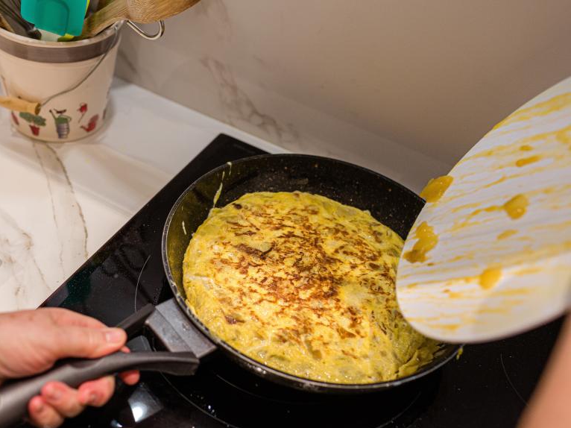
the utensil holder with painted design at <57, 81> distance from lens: 79 cm
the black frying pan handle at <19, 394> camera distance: 54 cm
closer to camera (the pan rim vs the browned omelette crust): the pan rim
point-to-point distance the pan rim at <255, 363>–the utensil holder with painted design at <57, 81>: 36 cm
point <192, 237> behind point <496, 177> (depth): 12 cm
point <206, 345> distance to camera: 61 cm
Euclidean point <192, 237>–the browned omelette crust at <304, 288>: 12 cm
